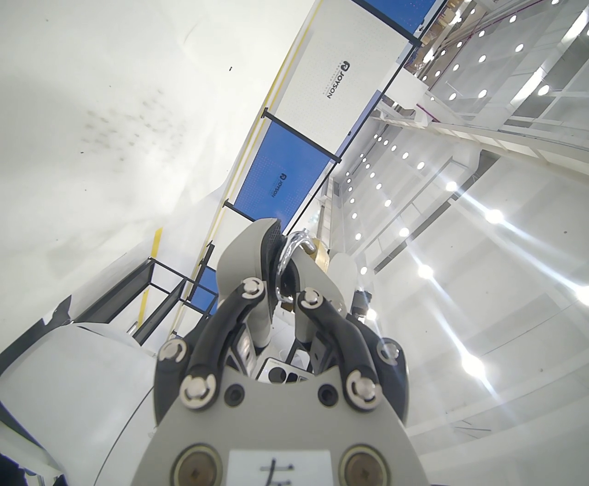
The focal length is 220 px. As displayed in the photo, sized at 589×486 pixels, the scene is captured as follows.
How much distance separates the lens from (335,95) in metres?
2.620

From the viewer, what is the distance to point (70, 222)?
19.1cm

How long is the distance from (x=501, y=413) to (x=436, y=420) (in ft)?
6.115

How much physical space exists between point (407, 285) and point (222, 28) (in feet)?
32.232

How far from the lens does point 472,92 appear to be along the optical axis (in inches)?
320.46

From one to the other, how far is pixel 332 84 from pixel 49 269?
10.323ft

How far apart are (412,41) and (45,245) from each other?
129.33 inches

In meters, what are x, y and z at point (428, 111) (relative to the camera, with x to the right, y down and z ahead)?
(5.990, -5.582, 8.924)

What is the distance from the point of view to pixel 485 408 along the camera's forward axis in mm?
5656

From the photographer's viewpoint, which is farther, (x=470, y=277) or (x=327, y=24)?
(x=470, y=277)

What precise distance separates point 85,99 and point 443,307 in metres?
9.509

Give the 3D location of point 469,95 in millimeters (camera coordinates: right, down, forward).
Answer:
(7370, -5959, 8238)

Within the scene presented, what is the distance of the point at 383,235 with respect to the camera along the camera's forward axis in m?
9.768

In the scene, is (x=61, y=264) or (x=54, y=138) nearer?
(x=54, y=138)

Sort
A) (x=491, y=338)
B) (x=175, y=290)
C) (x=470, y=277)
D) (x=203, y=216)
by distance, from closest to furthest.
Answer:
1. (x=175, y=290)
2. (x=203, y=216)
3. (x=491, y=338)
4. (x=470, y=277)

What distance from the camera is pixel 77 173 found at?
16.9 cm

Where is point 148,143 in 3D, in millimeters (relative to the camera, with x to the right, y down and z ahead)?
(-150, -108, 232)

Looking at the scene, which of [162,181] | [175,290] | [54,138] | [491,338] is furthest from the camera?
[491,338]

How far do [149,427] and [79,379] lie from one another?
131mm

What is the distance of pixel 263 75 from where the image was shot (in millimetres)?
424

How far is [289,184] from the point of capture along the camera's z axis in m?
3.401

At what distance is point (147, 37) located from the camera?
0.153m

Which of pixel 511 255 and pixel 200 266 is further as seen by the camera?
pixel 511 255
